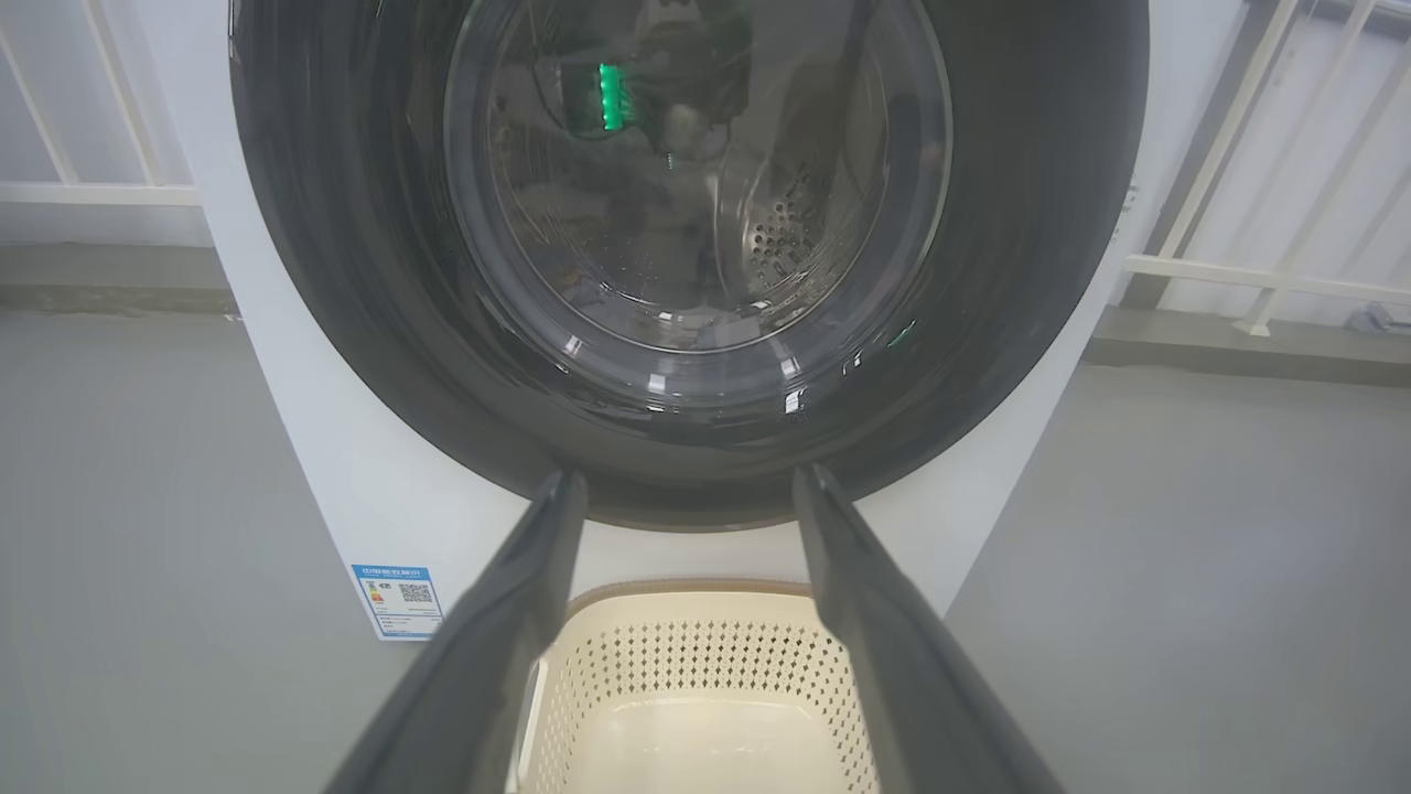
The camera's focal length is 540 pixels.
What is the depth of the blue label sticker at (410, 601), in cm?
51.8
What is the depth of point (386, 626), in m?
0.529
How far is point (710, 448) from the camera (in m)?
0.405
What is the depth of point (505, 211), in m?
0.340
